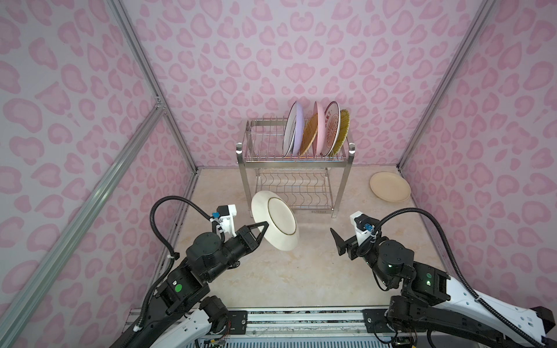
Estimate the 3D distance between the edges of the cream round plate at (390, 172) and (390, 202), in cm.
19.5
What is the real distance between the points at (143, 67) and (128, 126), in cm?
24.1
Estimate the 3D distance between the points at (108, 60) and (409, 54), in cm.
105.2
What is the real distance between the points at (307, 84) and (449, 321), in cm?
92.7
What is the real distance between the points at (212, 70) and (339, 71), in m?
0.511
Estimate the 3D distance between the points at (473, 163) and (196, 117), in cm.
116.7
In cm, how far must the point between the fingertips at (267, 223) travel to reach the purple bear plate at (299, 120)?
34.0
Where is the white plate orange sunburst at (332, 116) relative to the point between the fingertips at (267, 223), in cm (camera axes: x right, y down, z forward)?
22.9, -37.1, 19.0
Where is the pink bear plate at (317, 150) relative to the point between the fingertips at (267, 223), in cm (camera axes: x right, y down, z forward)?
16.3, -23.1, 11.1
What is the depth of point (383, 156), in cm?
121.4
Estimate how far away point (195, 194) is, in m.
1.123
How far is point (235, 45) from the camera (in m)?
0.809
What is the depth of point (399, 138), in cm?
112.9
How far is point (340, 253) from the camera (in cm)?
60.4
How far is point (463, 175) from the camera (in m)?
0.850
